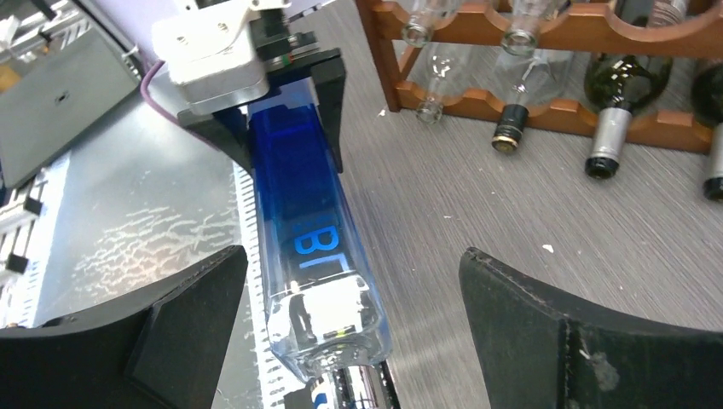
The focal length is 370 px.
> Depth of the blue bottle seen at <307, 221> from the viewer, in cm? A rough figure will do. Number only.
23
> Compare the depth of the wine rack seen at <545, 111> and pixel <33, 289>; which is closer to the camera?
wine rack seen at <545, 111>
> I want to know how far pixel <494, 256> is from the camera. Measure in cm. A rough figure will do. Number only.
38
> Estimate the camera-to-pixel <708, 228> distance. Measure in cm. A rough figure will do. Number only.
33
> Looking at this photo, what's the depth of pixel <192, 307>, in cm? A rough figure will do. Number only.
10
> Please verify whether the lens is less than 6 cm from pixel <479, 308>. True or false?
False.
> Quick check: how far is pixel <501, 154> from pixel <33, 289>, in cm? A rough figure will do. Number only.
70
